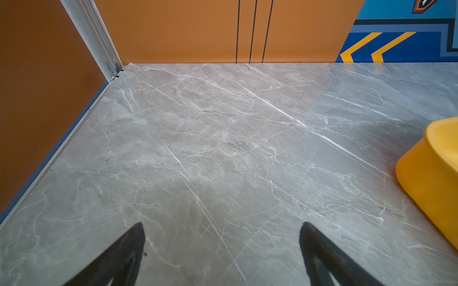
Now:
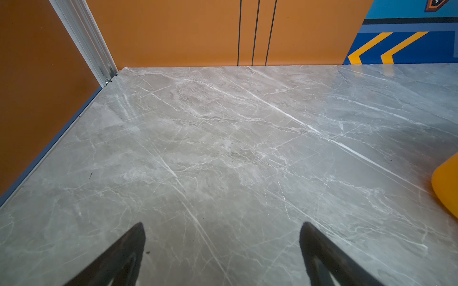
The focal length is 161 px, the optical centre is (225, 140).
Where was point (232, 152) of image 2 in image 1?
[228, 143]
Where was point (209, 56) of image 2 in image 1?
[209, 53]
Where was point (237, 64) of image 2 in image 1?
[235, 61]
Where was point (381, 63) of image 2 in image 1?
[371, 61]
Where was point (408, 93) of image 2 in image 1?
[391, 91]
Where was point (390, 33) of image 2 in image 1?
[380, 33]
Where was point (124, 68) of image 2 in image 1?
[130, 64]
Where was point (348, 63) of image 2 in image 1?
[340, 61]
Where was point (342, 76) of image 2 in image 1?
[332, 74]
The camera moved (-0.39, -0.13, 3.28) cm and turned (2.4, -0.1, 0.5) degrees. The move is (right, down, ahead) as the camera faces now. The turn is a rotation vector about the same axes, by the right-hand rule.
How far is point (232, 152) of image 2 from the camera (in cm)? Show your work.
Same point in image 1: (228, 143)
Lens distortion: small
Corrected for the turn = (228, 143) rotated by (-2.4, 0.1, -0.5) degrees = (228, 150)
Shift in x = 228 - 232 = -4 px, too small to triangulate
Depth by eye: about 22.4 cm
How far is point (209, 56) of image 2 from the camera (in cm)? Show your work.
Same point in image 1: (209, 53)
Lens distortion: small, but non-square pixels can throw off triangulation
Depth by eye: about 40.1 cm
